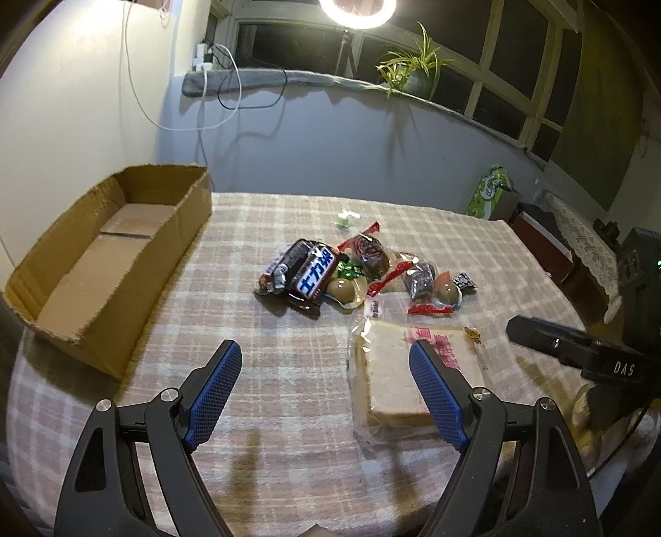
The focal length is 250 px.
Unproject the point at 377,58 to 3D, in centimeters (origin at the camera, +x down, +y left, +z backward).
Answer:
(-104.4, -24.8, -87.9)

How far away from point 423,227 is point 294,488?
0.379 meters

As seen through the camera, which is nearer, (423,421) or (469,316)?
(423,421)

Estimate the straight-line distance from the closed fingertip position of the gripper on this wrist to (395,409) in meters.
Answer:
0.065

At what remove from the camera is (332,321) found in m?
0.224

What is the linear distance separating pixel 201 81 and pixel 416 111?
25.58 inches

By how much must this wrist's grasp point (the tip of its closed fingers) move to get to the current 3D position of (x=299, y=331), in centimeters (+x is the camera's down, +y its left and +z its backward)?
(1.3, 2.2, -8.0)

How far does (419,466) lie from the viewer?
136mm

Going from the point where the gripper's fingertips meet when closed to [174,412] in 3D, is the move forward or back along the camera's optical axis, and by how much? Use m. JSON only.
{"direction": "back", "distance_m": 0.068}

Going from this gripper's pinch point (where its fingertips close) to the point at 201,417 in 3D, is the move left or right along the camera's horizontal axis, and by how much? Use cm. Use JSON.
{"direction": "left", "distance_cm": 4.1}

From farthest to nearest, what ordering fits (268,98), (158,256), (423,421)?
(268,98), (158,256), (423,421)

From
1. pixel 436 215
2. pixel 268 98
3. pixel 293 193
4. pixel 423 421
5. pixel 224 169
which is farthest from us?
pixel 293 193

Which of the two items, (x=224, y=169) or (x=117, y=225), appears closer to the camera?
(x=117, y=225)

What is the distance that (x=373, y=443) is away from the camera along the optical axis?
0.487ft

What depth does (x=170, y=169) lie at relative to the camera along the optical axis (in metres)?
0.272

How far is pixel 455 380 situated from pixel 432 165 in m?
0.907

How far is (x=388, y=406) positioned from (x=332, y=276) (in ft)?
0.445

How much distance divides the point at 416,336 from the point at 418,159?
0.783 metres

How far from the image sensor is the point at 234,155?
2.218 ft

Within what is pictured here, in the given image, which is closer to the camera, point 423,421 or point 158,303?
point 423,421

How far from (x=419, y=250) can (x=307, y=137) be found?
0.546 m

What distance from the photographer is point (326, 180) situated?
2.600ft

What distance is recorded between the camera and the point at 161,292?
207mm

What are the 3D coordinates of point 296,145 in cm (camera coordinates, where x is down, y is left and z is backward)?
(-38.7, 9.0, -69.2)

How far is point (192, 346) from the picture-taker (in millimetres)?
178

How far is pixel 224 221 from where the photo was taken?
301 millimetres

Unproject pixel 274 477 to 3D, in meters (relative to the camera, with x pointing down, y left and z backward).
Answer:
(0.130, 0.033, -0.122)
